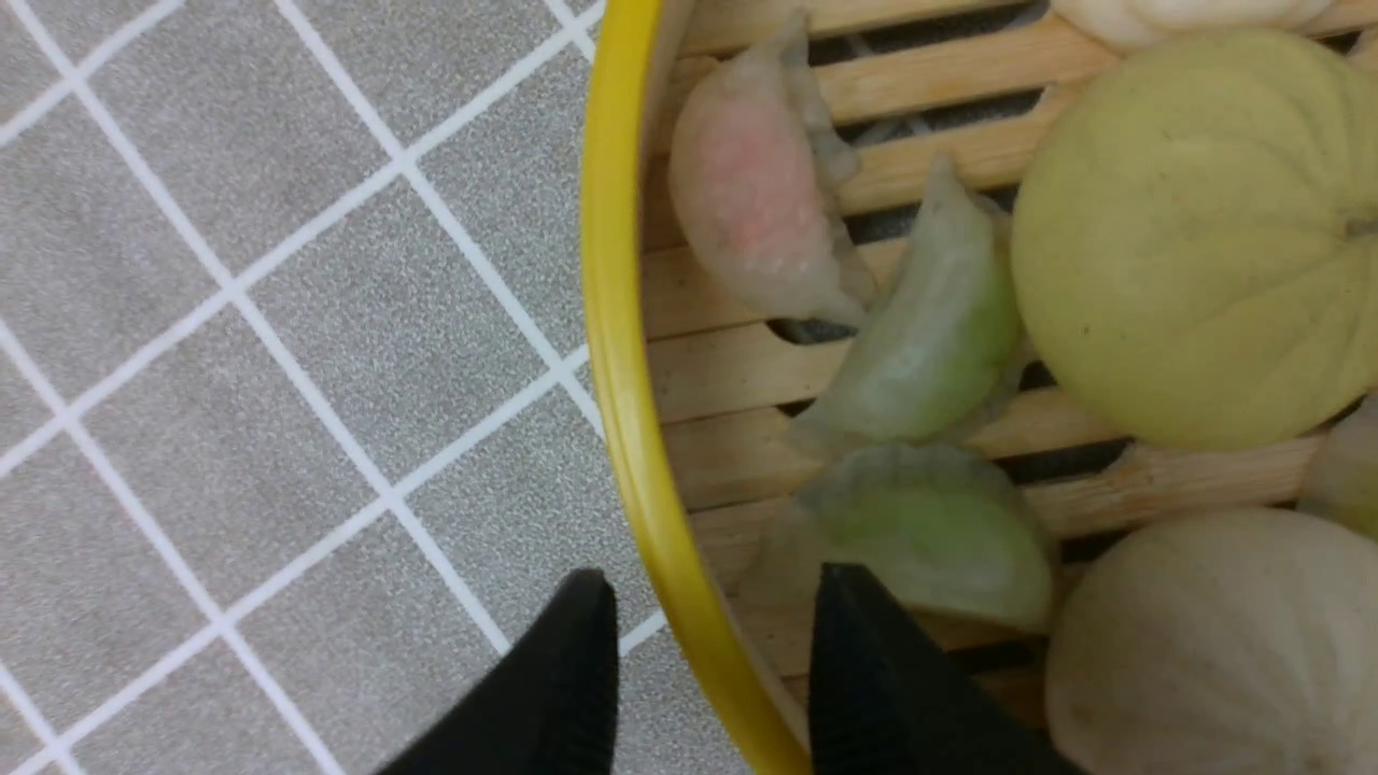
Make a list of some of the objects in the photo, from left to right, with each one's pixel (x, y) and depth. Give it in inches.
1. bamboo steamer basket: [697, 393]; 6.0 in
2. pink dumpling: [756, 161]; 5.2 in

